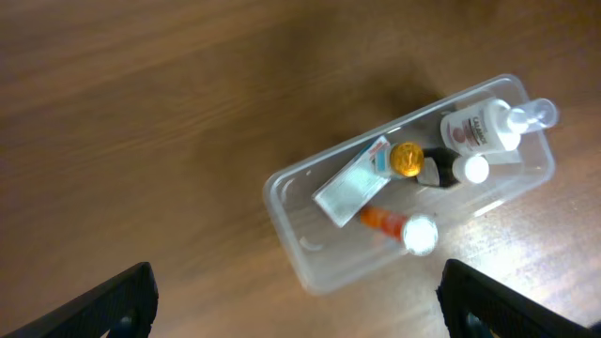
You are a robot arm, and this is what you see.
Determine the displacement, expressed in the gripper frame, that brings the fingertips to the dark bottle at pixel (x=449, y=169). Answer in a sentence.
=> The gripper should go 17.0 cm right, 8.1 cm down and 24.3 cm forward.
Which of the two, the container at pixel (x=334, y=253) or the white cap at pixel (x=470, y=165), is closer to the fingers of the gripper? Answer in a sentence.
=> It's the white cap.
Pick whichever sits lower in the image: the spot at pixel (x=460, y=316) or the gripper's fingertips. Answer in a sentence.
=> The spot at pixel (x=460, y=316) is lower in the image.
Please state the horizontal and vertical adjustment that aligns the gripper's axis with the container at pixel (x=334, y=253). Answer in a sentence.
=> The sideways and vertical offset from the gripper's axis to the container at pixel (x=334, y=253) is 4.5 cm right and 21.4 cm down.
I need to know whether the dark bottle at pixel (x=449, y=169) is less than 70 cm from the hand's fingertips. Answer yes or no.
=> Yes
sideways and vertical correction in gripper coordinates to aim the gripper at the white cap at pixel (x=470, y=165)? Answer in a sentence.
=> To line the gripper up with the white cap at pixel (x=470, y=165) in its own frame, it should move 17.8 cm right and 6.4 cm down.
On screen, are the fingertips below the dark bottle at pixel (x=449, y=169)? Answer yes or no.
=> Yes.
